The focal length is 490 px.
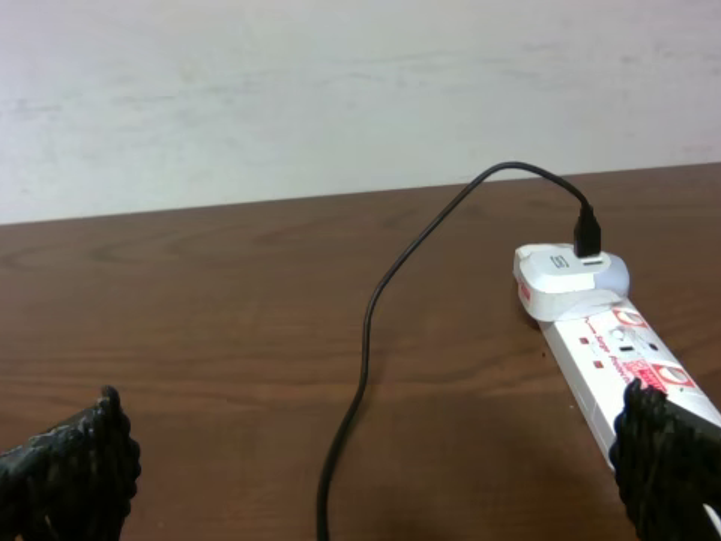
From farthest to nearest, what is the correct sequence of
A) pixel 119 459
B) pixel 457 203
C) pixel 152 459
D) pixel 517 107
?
pixel 517 107
pixel 457 203
pixel 152 459
pixel 119 459

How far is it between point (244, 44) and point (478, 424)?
1.513ft

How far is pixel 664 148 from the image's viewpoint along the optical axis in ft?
1.933

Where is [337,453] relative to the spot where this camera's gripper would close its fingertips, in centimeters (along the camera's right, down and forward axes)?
(-1.5, 7.6, 20.0)

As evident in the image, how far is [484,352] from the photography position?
35.3 centimetres

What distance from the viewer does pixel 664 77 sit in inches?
21.49

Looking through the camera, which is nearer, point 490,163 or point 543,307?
point 543,307

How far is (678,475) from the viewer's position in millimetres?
72

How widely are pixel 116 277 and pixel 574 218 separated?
0.481m

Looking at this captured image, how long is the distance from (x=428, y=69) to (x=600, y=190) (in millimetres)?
239

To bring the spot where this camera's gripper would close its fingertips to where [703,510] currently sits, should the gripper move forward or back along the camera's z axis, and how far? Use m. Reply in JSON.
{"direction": "back", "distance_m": 0.028}

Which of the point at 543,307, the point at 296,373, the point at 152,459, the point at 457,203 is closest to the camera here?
the point at 152,459

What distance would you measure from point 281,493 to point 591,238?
0.845 ft

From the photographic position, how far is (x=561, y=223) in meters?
0.495

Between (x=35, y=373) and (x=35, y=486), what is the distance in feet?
1.282

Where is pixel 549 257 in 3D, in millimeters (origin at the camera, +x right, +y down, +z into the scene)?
(133, -9, 341)

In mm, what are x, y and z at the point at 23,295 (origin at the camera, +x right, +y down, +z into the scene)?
(-347, 26, 503)

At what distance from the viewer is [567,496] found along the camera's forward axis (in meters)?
0.255

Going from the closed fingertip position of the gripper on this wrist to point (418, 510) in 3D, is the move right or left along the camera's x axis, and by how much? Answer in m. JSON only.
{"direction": "right", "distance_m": 0.030}

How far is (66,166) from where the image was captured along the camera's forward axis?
0.607 metres

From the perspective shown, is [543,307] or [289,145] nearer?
[543,307]

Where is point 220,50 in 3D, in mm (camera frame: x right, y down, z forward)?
(-155, -243, 537)

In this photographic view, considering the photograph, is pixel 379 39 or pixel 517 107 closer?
pixel 379 39

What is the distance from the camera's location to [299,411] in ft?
1.072

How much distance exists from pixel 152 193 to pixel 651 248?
1.870 feet

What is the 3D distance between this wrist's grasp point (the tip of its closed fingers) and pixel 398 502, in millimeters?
193

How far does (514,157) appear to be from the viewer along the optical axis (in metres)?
0.598
